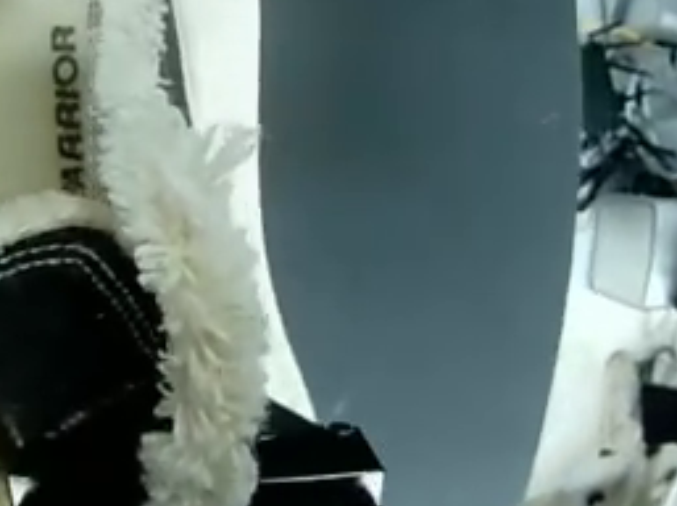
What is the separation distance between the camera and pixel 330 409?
1.495ft

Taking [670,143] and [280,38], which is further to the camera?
[670,143]

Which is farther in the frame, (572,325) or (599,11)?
(572,325)

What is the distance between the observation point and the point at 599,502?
1.436m

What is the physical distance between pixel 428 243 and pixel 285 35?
0.197 m

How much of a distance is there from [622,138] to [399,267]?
96.5 centimetres

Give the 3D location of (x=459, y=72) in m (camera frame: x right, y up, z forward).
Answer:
(0.103, 0.141, 0.430)

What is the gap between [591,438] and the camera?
138.5 cm

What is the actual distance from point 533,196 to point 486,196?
47 mm

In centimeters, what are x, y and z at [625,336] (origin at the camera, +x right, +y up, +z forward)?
(78.2, -23.7, 134.6)

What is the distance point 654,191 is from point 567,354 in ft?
1.449

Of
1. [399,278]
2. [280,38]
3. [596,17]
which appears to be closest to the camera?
[280,38]

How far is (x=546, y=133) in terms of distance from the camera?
1.487 ft

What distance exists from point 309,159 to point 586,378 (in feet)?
3.983

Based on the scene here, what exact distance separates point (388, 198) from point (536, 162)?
0.138 m

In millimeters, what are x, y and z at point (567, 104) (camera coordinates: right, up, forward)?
(209, 121, 453)

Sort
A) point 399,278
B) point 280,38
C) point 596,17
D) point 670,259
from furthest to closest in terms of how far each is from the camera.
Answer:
1. point 596,17
2. point 670,259
3. point 399,278
4. point 280,38

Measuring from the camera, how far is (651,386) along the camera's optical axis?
1.354m

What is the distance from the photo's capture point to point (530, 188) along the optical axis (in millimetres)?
458

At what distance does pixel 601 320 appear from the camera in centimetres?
131.3

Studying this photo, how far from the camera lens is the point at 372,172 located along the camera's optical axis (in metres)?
0.430

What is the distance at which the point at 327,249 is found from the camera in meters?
0.434

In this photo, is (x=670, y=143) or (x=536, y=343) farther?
(x=670, y=143)
